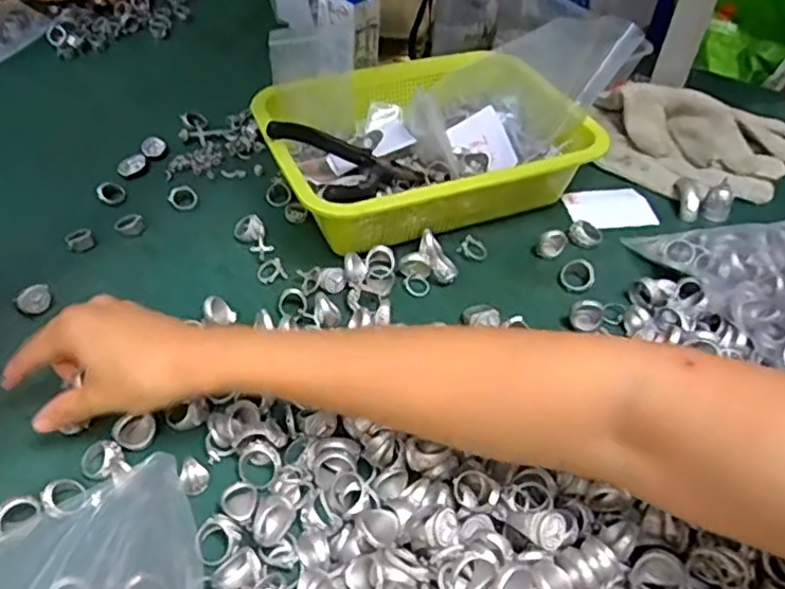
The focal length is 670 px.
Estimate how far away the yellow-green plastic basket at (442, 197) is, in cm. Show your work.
Endpoints: (282, 176), (591, 117)
True span ≈ 27.9 cm
Span in the image = √((591 − 282)² + (176 − 117)²) = 315 px
Depth = focal length × true span ÷ span in the image = 670 × 27.9 ÷ 315 = 59.3 cm
